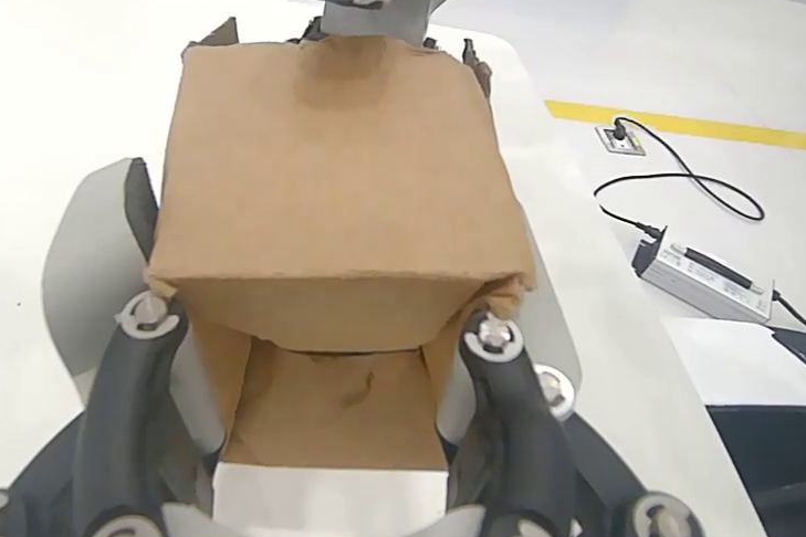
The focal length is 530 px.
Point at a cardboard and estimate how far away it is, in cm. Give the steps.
Position in the image: (338, 208)
Edges: (154, 247), (531, 256)
Apparent span = √((531 − 154)² + (256 − 247)²) = 377 px
Actual span ≈ 7.1 cm
Depth = focal length × actual span ÷ apparent span = 530 × 7.1 ÷ 377 = 10.0 cm
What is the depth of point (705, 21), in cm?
234.4
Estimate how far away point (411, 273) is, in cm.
9.7
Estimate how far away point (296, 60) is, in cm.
13.6
